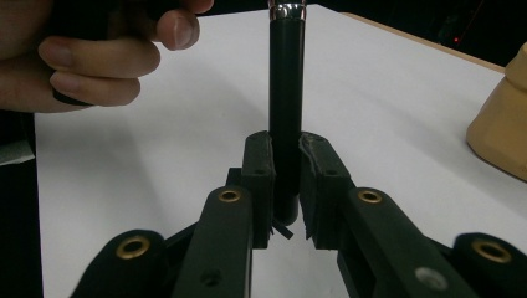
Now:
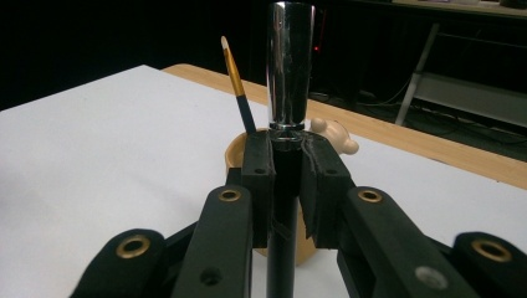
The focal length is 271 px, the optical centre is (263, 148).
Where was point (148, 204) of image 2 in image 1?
[365, 105]
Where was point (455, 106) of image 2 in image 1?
out of view
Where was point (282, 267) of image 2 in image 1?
moved
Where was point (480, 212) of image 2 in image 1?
out of view
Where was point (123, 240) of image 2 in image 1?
on the gripper
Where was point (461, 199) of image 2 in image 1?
out of view
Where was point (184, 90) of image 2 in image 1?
[364, 29]
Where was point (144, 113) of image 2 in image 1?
[332, 39]
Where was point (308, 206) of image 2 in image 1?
on the gripper
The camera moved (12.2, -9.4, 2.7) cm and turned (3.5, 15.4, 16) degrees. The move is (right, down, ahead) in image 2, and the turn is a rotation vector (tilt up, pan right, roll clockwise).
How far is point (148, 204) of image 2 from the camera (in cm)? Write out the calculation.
In image 1: (365, 105)
Lens distortion: small
With the camera's turn undone = (365, 105) rotated by (-3.5, -15.4, -16) degrees = (276, 109)
Shift in x = 276 - 148 = 128 px
Pixels from centre = 276 - 263 = 13 px
Depth = (focal length * move right - pixels from centre * move ahead) / shift = (271 * 12.2 - 13 * 2.7) / 128 = (3306.2 - 35.1) / 128 = 3271.1 / 128 = 25.6 cm
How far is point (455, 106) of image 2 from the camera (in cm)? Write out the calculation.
In image 1: out of view, so can't triangulate
Depth by eye: about 139.0 cm
